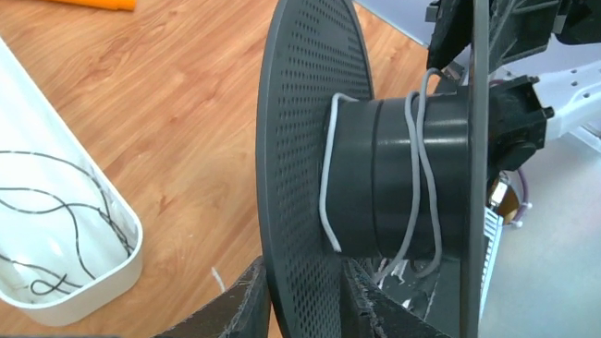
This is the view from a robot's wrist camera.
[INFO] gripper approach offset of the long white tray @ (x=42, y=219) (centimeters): 15
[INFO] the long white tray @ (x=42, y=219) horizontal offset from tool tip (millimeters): left 244
